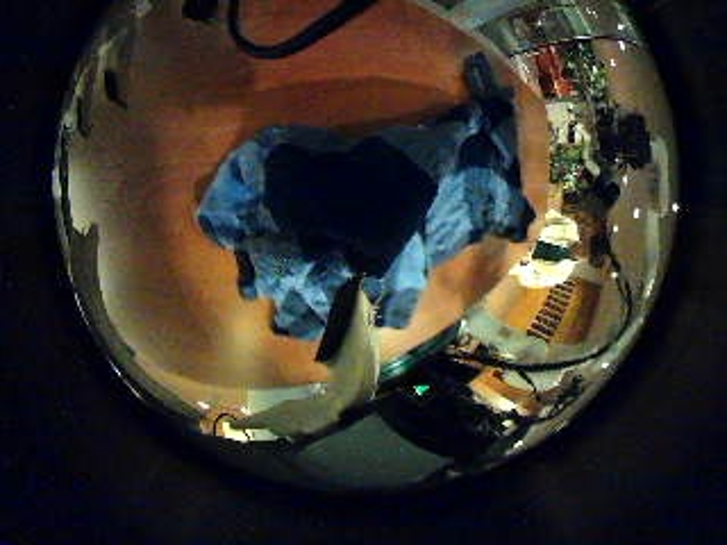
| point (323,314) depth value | 13.1 cm |
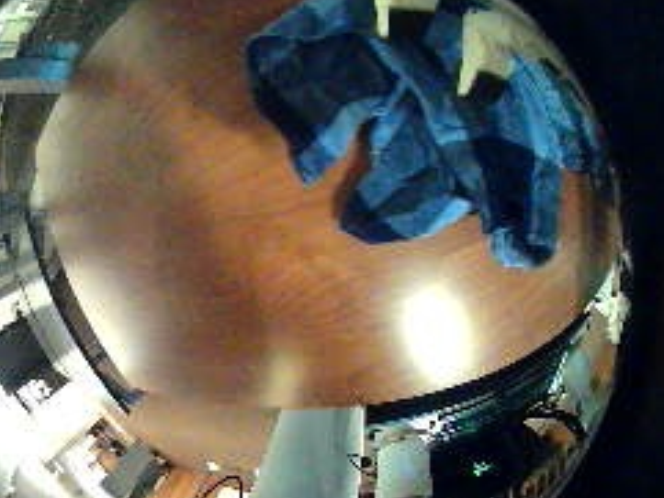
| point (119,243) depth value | 15.7 cm |
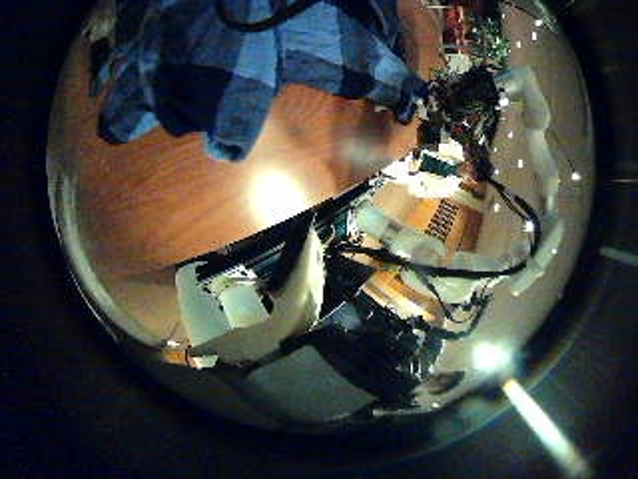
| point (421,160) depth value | 103.3 cm |
